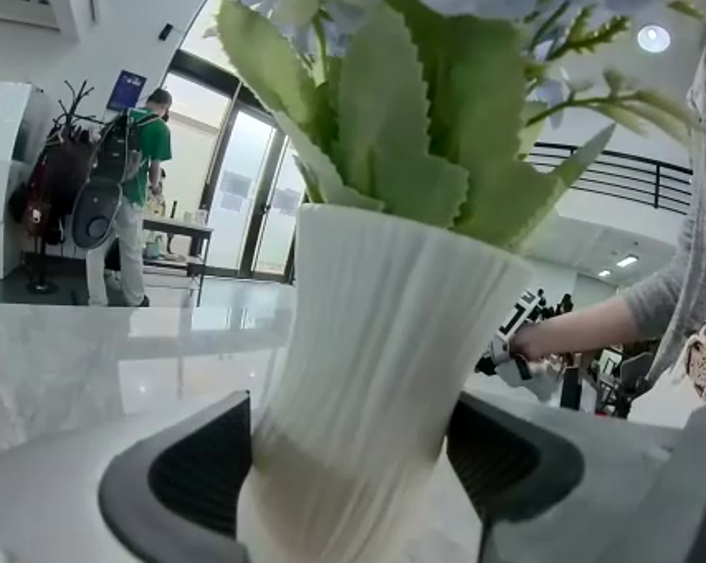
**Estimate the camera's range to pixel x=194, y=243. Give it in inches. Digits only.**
112.2

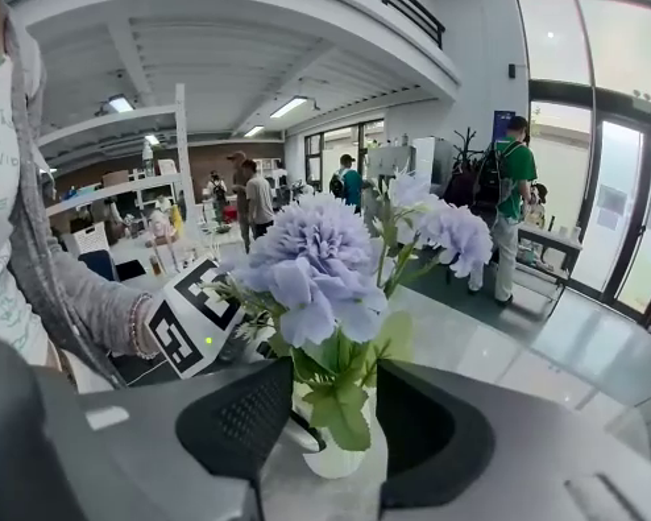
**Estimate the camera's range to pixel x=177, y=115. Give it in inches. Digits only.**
33.9

